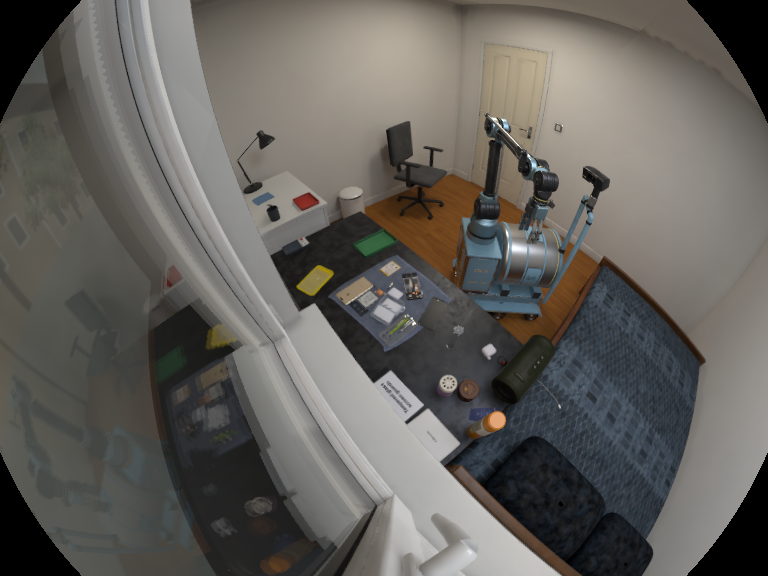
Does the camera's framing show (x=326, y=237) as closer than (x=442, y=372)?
No

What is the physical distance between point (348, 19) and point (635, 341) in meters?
3.379

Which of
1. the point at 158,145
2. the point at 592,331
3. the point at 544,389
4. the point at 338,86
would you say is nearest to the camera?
the point at 158,145

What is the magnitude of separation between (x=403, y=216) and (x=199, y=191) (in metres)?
2.587

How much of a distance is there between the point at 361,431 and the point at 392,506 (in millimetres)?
267

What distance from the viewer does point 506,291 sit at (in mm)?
1625

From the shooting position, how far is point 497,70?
1.894m

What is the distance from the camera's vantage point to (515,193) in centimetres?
275.8

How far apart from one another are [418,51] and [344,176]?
1.687 meters

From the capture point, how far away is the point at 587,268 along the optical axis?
6.958 feet

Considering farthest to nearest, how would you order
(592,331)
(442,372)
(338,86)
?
(338,86)
(592,331)
(442,372)

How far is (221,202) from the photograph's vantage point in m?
0.393

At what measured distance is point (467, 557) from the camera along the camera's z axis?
0.274 feet

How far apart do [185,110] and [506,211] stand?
10.497 feet

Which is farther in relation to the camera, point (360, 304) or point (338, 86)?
point (338, 86)

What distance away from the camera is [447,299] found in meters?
1.054

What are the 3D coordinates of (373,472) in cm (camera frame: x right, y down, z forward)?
(-2.0, 35.1, 39.0)

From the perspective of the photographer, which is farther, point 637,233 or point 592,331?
point 637,233

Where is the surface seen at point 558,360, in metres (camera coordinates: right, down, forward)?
(0.941, 0.391, 1.092)

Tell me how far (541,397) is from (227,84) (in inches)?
112.75

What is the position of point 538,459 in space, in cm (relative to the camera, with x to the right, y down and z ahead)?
(60.7, 67.4, 69.5)

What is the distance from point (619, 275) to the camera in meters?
1.456

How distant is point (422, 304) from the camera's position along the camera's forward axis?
41.17 inches
